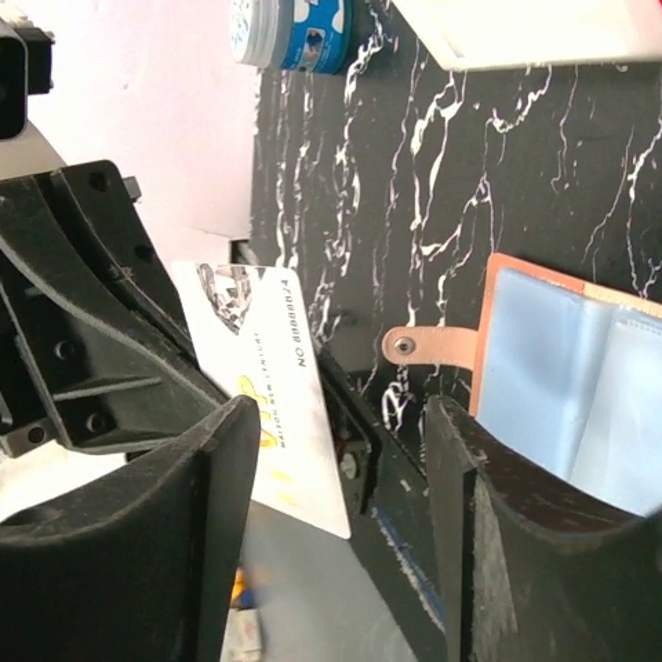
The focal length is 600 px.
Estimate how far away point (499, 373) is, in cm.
27.1
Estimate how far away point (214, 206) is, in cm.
69.1
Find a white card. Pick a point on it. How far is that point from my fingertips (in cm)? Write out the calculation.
Where the fingertips would meet: at (337, 408), depth ≈ 14.9 cm
White card: at (244, 306), depth ≈ 16.6 cm
Ahead = object depth - fingertip depth = 16.6 - 14.9 = 1.7 cm
Right of the fingertips ≈ -2.7 cm
Down from the fingertips ≈ -2.6 cm
Total distance = sqrt(ahead^2 + right^2 + down^2) = sqrt(1.7^2 + (-2.7)^2 + (-2.6)^2) = 4.1 cm
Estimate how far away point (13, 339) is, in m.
0.22
